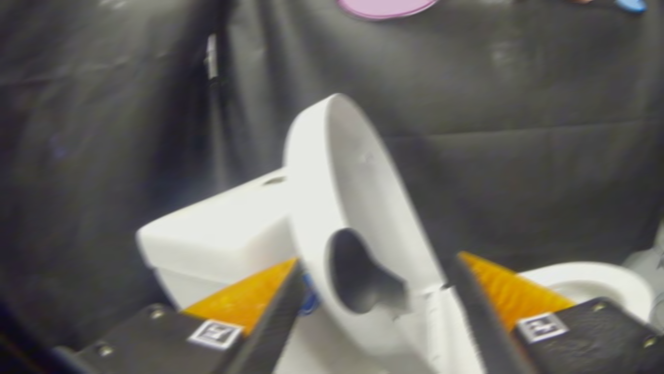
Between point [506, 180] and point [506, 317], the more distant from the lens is point [506, 180].
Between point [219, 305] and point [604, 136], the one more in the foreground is point [219, 305].
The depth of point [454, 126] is 59.7 centimetres.
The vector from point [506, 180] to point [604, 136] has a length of 32.2 centimetres.
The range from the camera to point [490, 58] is 51.7 centimetres.
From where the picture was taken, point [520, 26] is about 45.8 centimetres away.
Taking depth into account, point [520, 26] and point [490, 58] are 13.4 centimetres apart.
